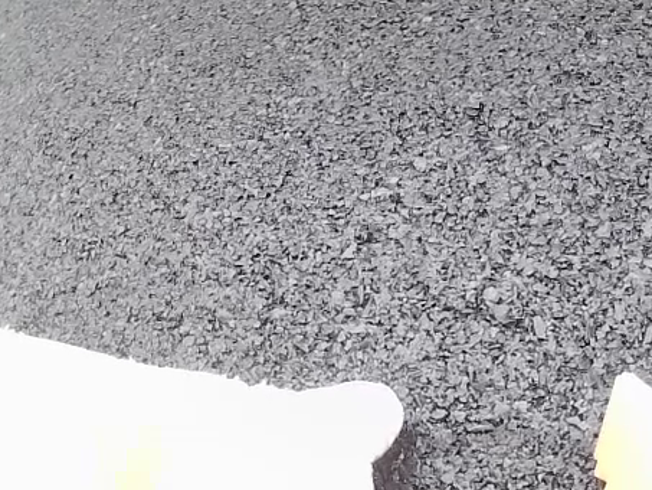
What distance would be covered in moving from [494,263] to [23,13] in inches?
7.43

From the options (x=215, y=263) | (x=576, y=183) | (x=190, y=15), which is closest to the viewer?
(x=576, y=183)

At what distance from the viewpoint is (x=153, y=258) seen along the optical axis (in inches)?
6.30

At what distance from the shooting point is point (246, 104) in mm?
171

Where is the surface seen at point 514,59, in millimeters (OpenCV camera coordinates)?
(37, -37, 150)

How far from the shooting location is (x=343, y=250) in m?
0.14

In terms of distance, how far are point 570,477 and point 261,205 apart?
79 mm

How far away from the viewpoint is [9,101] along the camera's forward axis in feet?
0.70

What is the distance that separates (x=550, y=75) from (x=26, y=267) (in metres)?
0.12

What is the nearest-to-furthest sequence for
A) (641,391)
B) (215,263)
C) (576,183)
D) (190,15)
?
(641,391) → (576,183) → (215,263) → (190,15)

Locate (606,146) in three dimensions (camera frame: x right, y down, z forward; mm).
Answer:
(49, -18, 133)

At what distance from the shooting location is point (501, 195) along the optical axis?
0.447 ft

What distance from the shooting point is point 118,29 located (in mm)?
207

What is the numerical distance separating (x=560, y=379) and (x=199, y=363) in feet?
0.21

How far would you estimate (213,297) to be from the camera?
0.489 ft

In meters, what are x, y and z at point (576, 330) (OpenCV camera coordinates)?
(0.039, 0.013, 0.119)

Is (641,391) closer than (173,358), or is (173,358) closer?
(641,391)

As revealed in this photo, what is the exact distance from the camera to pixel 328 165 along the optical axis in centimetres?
15.4

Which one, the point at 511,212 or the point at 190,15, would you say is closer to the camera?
the point at 511,212

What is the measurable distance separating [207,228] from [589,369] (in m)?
0.08

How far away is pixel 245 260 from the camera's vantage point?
15.1cm

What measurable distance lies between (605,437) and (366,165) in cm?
7.0

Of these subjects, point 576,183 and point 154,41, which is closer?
point 576,183
